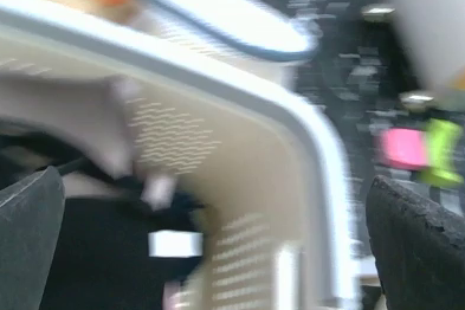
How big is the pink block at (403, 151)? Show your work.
True span ≈ 4.4 cm
Edges: (399, 128), (406, 168)
Span in the image = √((406 - 399)² + (168 - 128)²) = 41 px
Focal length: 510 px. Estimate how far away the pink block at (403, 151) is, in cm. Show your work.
Distance from the camera = focal length · true span / span in the image = 510 · 4.4 / 41 = 54.7 cm
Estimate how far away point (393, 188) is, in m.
0.127
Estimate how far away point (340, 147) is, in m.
0.553
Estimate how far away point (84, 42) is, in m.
0.279
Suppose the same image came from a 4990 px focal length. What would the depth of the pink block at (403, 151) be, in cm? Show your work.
Distance from the camera = focal length · true span / span in the image = 4990 · 4.4 / 41 = 535.5 cm
